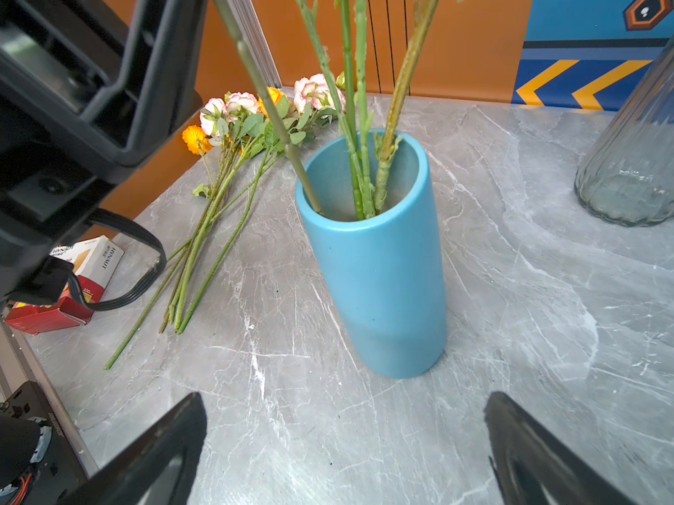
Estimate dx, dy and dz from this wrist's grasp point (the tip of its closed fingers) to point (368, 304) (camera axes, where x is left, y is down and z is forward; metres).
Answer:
(-0.017, -0.018, 0.077)

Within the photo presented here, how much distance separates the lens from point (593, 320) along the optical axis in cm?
27.1

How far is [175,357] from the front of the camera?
376 millimetres

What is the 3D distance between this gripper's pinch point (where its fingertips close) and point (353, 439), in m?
0.213

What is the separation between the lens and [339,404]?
29.3 centimetres

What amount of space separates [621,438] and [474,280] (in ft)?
0.535

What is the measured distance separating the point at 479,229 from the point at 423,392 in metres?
0.201

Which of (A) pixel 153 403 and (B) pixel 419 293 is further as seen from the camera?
(A) pixel 153 403

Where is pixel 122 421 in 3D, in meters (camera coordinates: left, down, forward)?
(0.251, 0.186, 0.346)

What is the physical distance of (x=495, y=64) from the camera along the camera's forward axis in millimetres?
483

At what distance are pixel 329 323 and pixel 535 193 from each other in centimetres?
31.5

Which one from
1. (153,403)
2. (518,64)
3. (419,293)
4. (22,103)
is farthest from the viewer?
(518,64)

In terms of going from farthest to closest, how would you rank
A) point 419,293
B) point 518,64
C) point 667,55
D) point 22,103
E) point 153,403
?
point 518,64
point 153,403
point 667,55
point 419,293
point 22,103

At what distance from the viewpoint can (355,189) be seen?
175 millimetres

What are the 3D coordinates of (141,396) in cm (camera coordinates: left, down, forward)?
(23.7, 16.4, 35.8)

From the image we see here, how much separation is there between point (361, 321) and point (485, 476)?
0.167 metres

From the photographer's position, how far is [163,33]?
77 mm

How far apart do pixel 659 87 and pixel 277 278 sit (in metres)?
0.440

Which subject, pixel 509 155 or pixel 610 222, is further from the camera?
pixel 509 155

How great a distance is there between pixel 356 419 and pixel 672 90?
1.294 ft

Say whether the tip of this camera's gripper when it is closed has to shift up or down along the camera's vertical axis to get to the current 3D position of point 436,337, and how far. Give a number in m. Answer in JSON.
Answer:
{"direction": "down", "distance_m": 0.020}

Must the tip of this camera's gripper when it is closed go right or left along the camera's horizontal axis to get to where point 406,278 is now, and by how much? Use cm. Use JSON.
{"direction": "right", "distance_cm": 3.7}

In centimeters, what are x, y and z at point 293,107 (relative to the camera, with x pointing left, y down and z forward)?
(9.1, -28.8, 59.5)

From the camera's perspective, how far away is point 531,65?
1.494 ft

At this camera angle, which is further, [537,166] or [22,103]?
[537,166]

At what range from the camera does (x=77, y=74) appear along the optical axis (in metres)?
0.083

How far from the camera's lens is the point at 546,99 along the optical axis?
47.9 cm
